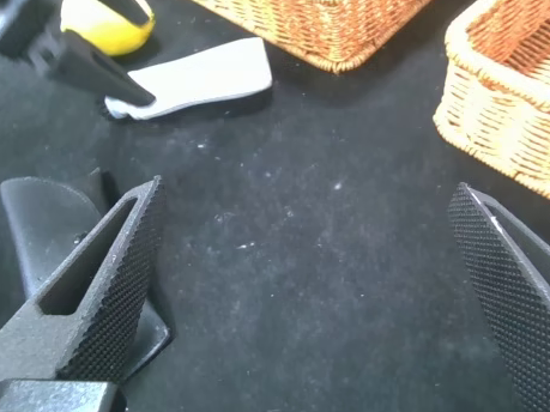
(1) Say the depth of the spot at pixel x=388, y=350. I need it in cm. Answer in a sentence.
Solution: The spot at pixel x=388, y=350 appears at a camera distance of 20.4 centimeters.
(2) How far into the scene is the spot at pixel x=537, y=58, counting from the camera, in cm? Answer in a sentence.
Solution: The depth of the spot at pixel x=537, y=58 is 27.1 centimeters.
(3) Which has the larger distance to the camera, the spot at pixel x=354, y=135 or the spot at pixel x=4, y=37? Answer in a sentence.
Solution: In this photo, of the spot at pixel x=354, y=135 and the spot at pixel x=4, y=37, the more distant one is the spot at pixel x=354, y=135.
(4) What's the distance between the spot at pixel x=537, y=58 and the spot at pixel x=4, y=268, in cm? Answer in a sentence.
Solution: The 3D distance between the spot at pixel x=537, y=58 and the spot at pixel x=4, y=268 comes to 42.4 centimeters.
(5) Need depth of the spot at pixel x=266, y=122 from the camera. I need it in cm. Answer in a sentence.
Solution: Judging by eye, the spot at pixel x=266, y=122 is 31.0 centimeters from the camera.
